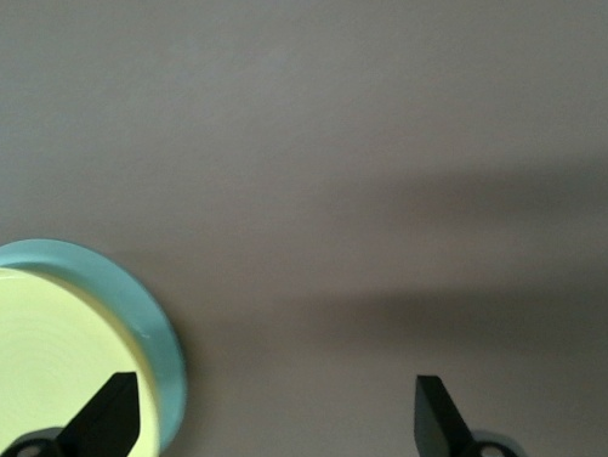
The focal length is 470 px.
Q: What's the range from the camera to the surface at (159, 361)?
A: about 0.298 meters
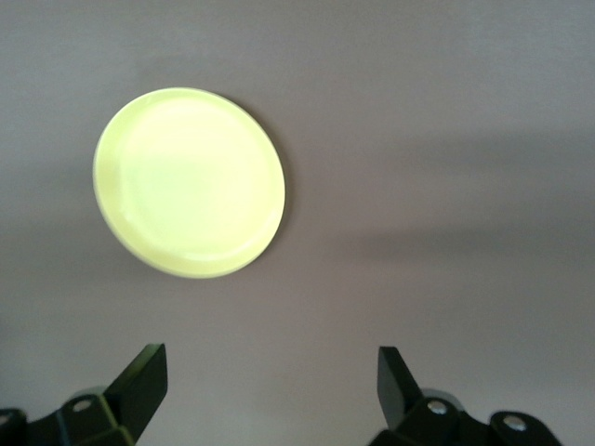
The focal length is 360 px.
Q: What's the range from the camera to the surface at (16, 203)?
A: about 0.380 meters
